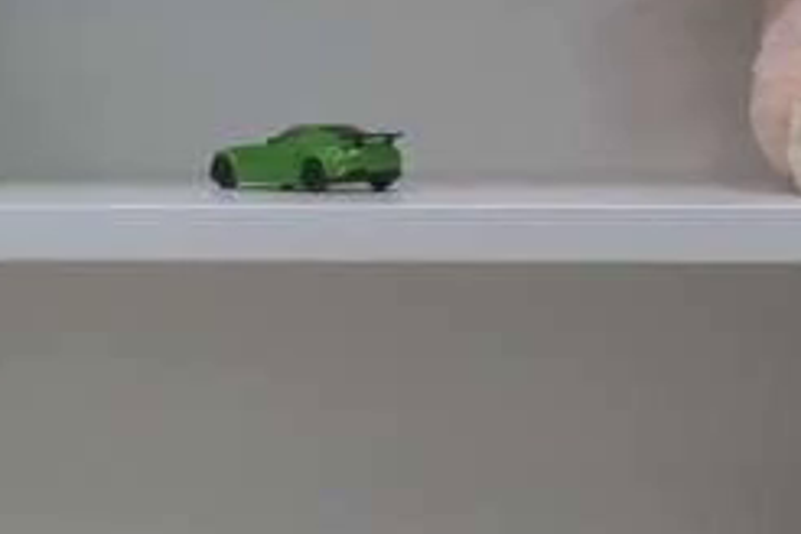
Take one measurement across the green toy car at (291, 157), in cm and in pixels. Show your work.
Actual size ≈ 7.6 cm
Endpoints: (213, 157), (402, 157)
Size in pixels = 402 − 213 = 189 px
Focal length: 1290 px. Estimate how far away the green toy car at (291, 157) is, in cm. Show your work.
Distance from the camera = focal length × actual size / size in pixels = 1290 × 7.6 / 189 = 51.9 cm
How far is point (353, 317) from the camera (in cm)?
65.7
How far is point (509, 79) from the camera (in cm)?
63.5
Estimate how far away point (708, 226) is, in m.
0.403
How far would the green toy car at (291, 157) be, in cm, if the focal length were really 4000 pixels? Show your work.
Distance from the camera = focal length × actual size / size in pixels = 4000 × 7.6 / 189 = 160.8 cm
